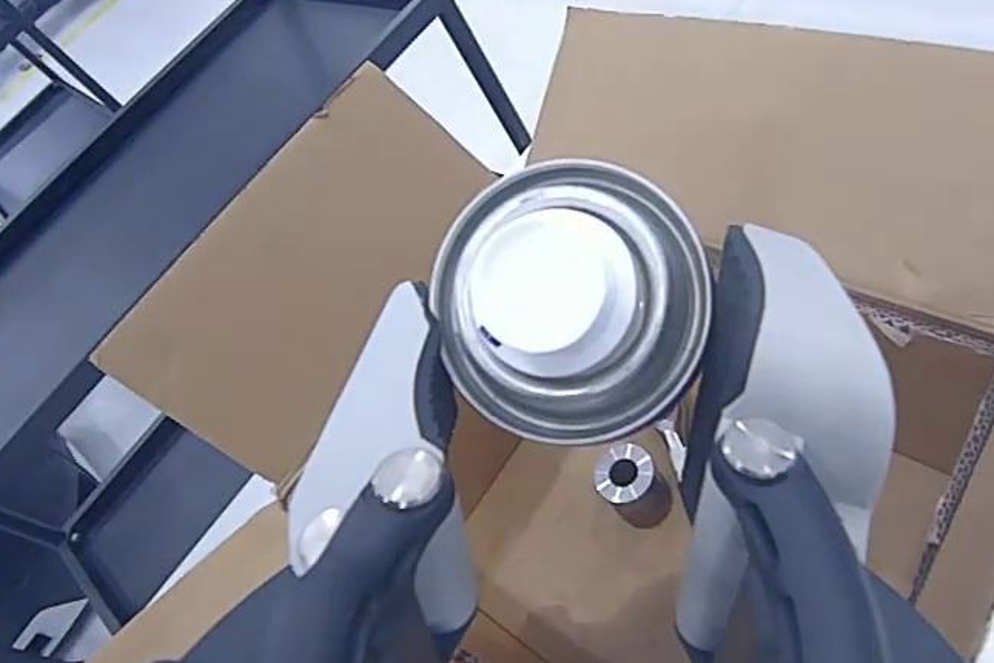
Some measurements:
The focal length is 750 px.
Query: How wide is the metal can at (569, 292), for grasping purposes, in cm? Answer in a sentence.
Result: The metal can at (569, 292) has a width of 4.0 cm.
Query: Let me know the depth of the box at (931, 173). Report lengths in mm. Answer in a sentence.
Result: The distance between the lens and the box at (931, 173) is 326 mm.
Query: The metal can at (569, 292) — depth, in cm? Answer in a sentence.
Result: The camera is separated from the metal can at (569, 292) by 10.1 cm.
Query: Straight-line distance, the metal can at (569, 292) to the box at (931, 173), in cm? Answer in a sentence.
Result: The real-world distance between the metal can at (569, 292) and the box at (931, 173) is approximately 27.3 cm.
